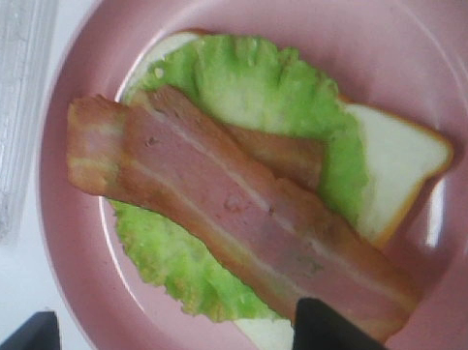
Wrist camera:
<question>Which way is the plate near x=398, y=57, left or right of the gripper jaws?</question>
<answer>Right.</answer>
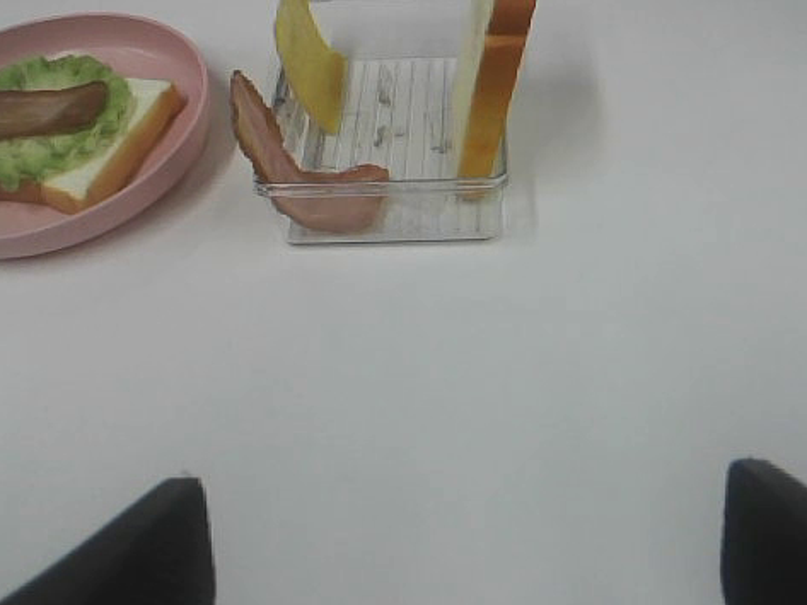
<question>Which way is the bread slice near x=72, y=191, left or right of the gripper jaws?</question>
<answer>Left.</answer>
